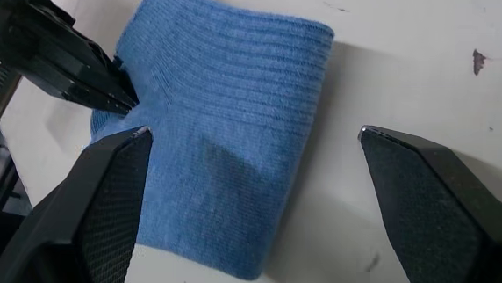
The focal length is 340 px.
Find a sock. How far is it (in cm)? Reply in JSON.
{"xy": [230, 104], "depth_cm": 11.6}
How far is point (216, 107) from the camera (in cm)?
12.0
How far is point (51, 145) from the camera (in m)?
0.210
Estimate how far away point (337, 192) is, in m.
0.100
